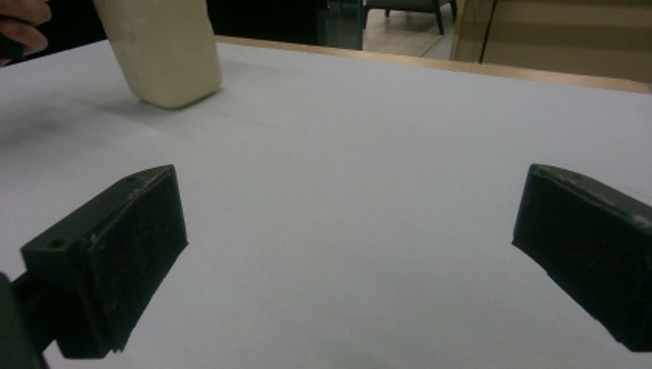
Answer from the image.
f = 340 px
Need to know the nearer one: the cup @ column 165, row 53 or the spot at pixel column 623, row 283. spot at pixel column 623, row 283
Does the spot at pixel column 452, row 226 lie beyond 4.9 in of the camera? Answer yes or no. Yes
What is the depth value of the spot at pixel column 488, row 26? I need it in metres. 1.346
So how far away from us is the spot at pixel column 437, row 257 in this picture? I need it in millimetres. 176
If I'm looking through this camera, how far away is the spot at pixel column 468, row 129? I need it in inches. 11.0
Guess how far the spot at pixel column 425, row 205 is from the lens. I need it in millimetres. 209
